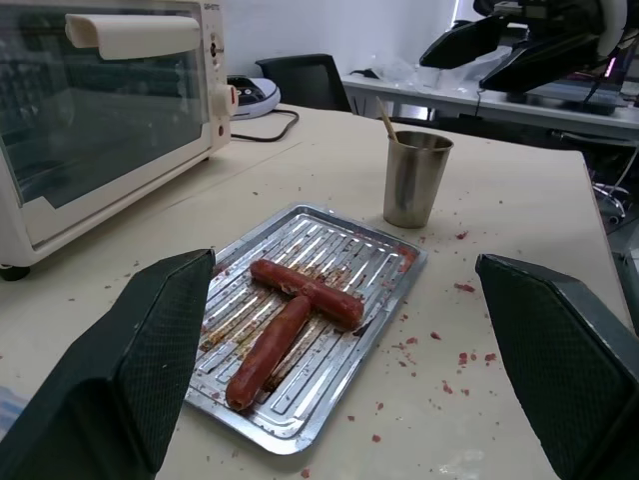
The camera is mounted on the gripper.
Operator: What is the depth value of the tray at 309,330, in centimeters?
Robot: 25.7 cm
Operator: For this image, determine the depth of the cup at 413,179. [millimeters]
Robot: 370 mm
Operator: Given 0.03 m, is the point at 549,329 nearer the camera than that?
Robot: no
